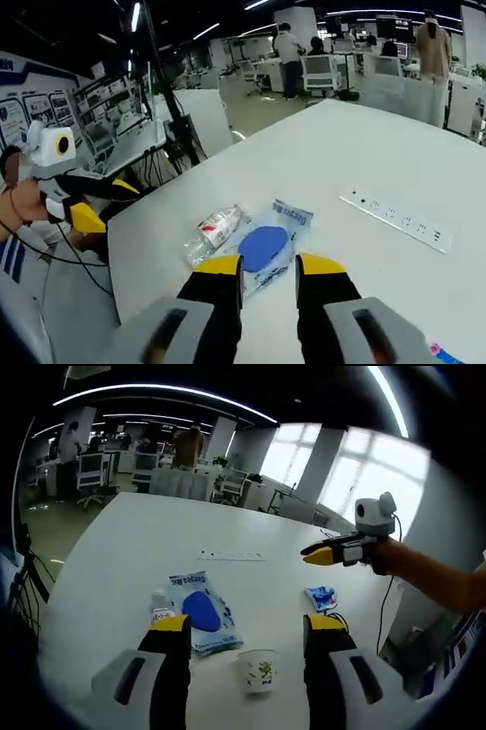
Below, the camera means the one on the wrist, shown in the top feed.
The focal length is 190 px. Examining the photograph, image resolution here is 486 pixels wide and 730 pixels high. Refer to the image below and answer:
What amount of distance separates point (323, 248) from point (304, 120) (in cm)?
60.9

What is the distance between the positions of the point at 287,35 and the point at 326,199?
3552 mm

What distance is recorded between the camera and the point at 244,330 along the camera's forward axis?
24.4 centimetres

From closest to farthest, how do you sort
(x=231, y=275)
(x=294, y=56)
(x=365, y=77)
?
(x=231, y=275) < (x=365, y=77) < (x=294, y=56)

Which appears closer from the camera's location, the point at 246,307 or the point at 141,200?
the point at 246,307

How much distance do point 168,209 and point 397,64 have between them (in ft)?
8.91

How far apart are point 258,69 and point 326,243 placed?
478.6 cm

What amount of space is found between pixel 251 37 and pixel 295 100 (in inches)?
114.84

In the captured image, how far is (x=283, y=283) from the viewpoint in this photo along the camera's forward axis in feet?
0.96

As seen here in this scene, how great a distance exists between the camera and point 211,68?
493.6 cm

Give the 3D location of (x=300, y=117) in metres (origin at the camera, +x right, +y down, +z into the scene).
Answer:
(0.253, -0.289, 0.804)

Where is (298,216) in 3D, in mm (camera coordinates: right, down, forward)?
(110, 70, 373)

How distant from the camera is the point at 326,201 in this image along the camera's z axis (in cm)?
40.7

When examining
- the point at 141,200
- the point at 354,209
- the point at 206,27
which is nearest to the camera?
the point at 354,209

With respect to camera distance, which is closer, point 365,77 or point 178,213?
point 178,213

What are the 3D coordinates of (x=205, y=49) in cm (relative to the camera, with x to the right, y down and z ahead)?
(-122.3, -375.6, 459.7)

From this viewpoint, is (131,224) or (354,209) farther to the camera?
(131,224)

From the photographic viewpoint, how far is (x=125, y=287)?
1.123 ft

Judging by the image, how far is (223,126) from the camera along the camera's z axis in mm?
2187

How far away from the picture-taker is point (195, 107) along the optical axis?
1942mm

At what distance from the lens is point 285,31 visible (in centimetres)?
269.8

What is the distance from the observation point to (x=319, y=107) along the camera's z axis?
2.793 feet

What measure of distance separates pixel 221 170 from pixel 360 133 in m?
0.50
